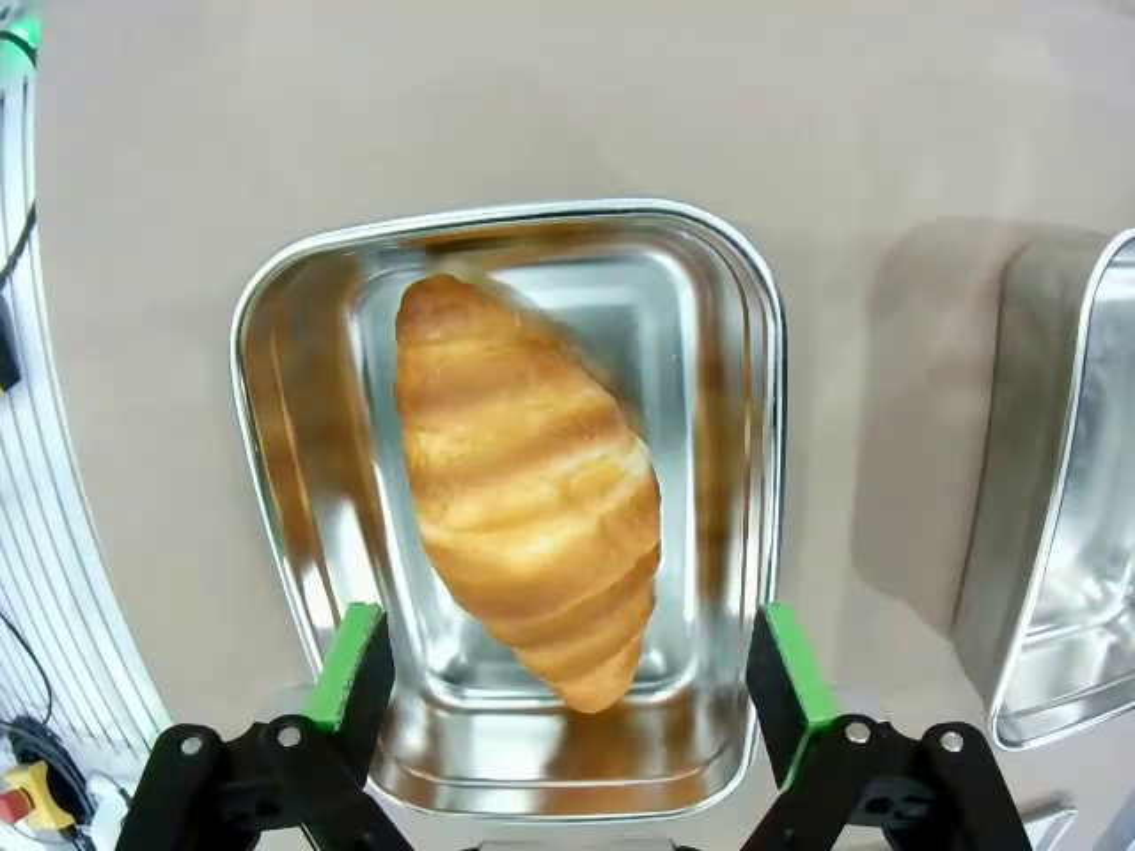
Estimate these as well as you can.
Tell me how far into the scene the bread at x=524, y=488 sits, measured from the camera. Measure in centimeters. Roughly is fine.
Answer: around 16 cm
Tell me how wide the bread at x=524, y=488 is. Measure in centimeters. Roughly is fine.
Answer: around 6 cm
